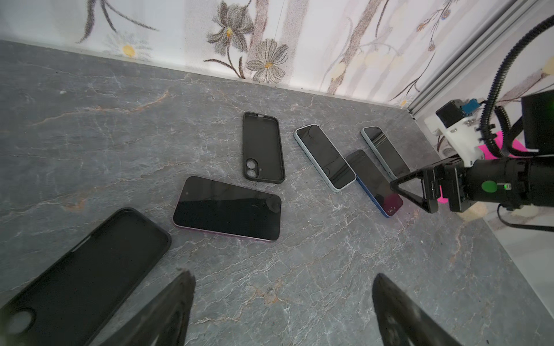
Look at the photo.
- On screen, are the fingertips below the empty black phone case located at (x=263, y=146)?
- Yes.
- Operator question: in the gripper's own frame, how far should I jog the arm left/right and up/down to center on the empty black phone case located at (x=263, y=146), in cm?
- Aligning the claw with the empty black phone case located at (x=263, y=146) in the end effector's frame takes 3.4 centimetres to the left and 3.8 centimetres down.
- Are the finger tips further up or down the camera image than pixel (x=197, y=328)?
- In the camera image, the finger tips appear further up.
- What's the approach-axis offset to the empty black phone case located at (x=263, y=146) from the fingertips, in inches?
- The along-axis distance from the fingertips to the empty black phone case located at (x=263, y=146) works out to 11.3 inches.
